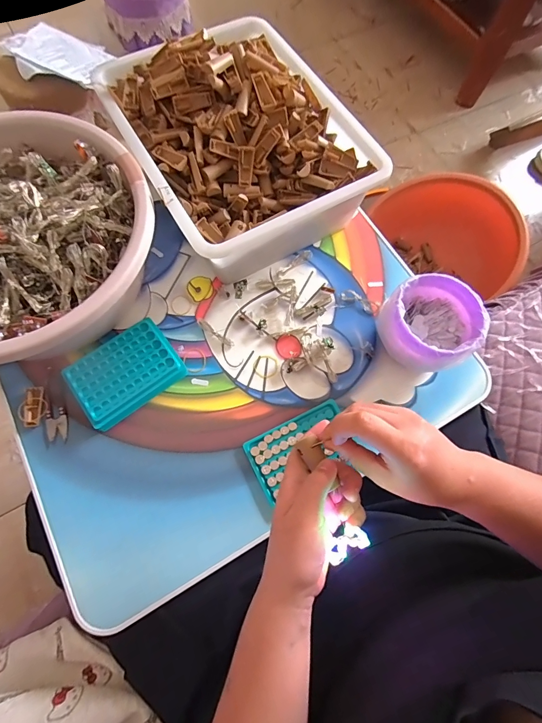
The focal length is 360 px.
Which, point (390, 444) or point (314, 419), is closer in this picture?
point (390, 444)

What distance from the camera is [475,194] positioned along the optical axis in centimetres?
78.3

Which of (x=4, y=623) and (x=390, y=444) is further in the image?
(x=4, y=623)

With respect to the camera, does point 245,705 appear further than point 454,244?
No

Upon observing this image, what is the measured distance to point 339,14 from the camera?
1587mm

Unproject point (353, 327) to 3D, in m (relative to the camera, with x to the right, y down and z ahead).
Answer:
(0.119, -0.049, 0.511)

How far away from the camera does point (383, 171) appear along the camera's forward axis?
0.467 m

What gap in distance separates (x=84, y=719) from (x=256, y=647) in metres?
0.269

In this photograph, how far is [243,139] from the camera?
1.625 feet

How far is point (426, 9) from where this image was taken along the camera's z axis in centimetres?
133.4

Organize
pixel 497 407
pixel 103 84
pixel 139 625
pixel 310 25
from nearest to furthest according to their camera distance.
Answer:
pixel 139 625 < pixel 103 84 < pixel 497 407 < pixel 310 25

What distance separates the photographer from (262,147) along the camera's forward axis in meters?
0.481

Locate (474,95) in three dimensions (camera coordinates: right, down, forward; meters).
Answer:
(0.772, -1.005, 1.347)

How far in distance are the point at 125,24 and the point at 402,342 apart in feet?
5.094

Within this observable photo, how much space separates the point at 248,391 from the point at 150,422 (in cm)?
13.2

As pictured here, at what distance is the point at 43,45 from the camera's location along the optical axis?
1178mm

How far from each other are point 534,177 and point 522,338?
44.49 inches

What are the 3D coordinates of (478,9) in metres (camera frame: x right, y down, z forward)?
(0.794, -1.346, 1.361)

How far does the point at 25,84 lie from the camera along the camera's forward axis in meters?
1.126

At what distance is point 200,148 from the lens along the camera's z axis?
1.571ft

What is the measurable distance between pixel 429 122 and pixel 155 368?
152.4 cm

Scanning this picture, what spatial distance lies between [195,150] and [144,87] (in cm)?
12.5

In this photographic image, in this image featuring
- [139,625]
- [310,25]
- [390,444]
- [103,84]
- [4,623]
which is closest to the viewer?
[390,444]
